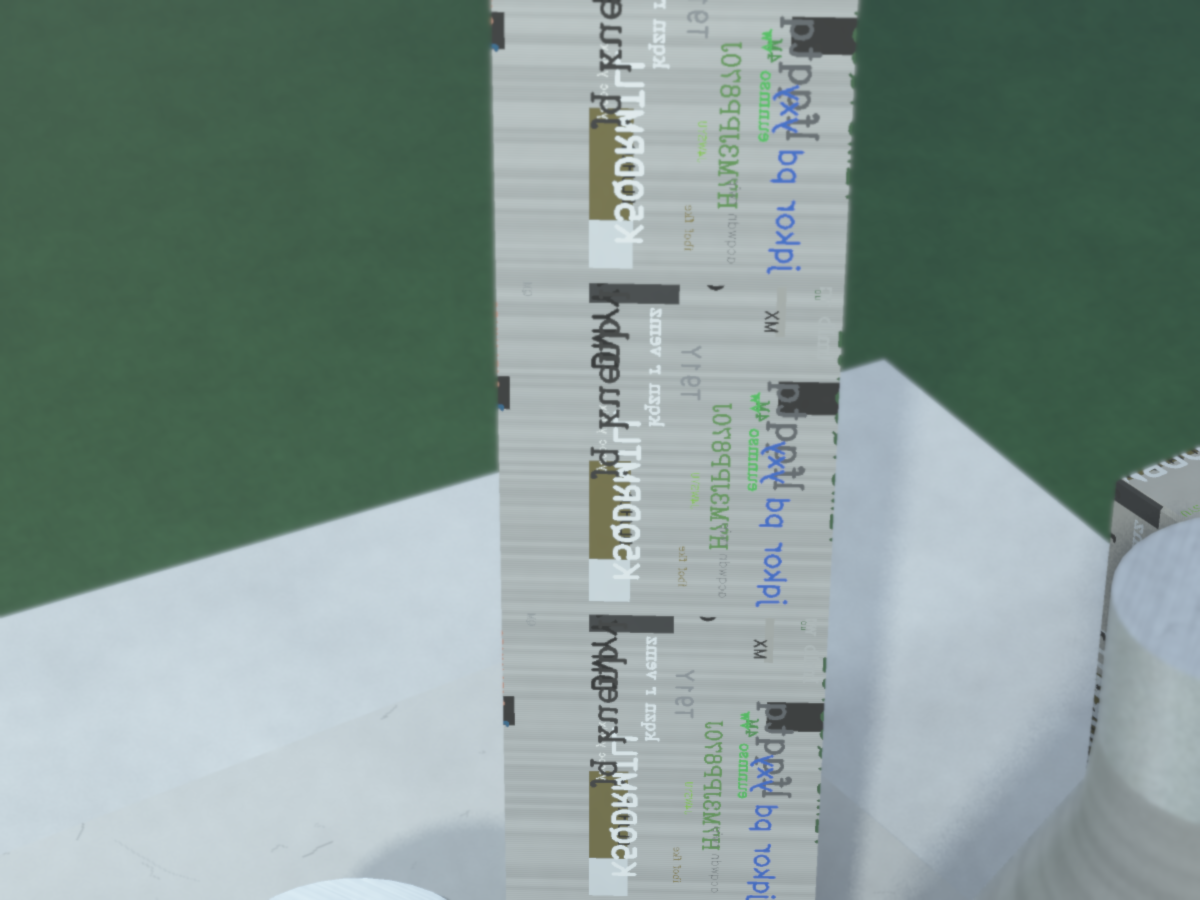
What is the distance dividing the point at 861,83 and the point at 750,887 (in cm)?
239.2

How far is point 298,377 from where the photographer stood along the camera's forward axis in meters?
2.452

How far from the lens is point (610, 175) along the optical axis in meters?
0.459

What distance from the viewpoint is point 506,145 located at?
45.7 centimetres

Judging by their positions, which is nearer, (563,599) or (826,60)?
(826,60)

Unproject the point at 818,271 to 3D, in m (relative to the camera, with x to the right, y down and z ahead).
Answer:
(0.031, -0.025, 0.466)

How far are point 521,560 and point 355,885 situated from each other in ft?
0.259

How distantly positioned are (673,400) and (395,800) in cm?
31.7

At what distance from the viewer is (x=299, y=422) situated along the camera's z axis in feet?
7.868

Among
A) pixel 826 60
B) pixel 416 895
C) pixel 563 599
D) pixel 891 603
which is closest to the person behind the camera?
pixel 826 60

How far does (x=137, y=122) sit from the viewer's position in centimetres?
281.0

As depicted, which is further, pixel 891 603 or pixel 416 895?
pixel 891 603

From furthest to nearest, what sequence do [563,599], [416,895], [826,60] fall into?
[416,895], [563,599], [826,60]

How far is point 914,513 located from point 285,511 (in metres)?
1.447

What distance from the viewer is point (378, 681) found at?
0.819 metres

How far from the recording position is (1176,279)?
258.2 cm

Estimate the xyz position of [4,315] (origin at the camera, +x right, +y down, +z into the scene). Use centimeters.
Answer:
(-46.0, -10.4, 253.0)

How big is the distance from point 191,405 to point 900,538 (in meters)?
1.592

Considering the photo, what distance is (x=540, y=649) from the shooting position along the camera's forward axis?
503 mm

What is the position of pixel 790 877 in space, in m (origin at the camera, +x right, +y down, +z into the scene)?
(0.031, 0.069, 0.526)

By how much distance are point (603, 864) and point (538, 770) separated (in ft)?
0.070

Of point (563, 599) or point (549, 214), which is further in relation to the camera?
point (563, 599)

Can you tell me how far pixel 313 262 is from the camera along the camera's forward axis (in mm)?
2602
